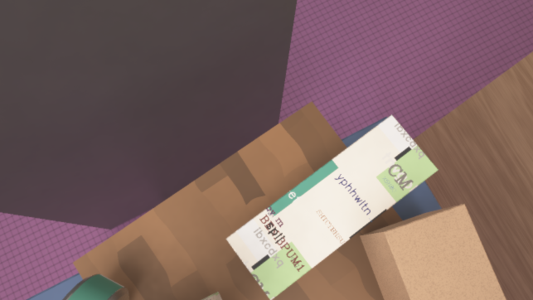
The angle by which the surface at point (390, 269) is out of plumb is 0 degrees.
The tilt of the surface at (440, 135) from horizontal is 90 degrees.
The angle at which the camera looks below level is 76 degrees.
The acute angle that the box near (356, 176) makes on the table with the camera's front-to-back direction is 49 degrees.
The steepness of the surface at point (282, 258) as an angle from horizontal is 0 degrees.
